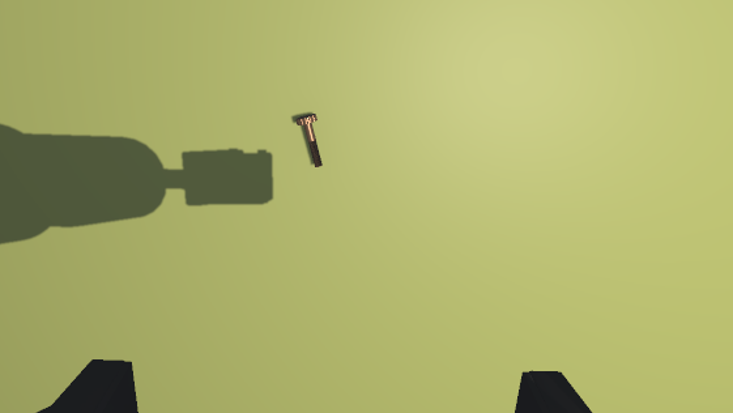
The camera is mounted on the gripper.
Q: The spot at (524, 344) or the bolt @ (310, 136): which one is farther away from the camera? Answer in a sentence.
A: Of the spot at (524, 344) and the bolt @ (310, 136), the one with the larger depth is the spot at (524, 344).
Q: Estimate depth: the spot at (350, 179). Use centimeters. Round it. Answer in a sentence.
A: The spot at (350, 179) lies at roughly 39 cm from the camera.
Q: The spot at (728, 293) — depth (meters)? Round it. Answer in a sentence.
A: The distance from the camera to the spot at (728, 293) is 0.44 m.
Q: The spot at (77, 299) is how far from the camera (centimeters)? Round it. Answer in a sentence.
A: From the viewpoint of this photo, the spot at (77, 299) is 41 cm away.
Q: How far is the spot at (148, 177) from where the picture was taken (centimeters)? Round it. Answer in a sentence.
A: The spot at (148, 177) has a depth from the camera of 38 cm.
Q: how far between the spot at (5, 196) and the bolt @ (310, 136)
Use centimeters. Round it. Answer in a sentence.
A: The estimated distance from the bolt @ (310, 136) to the spot at (5, 196) is 23 cm.
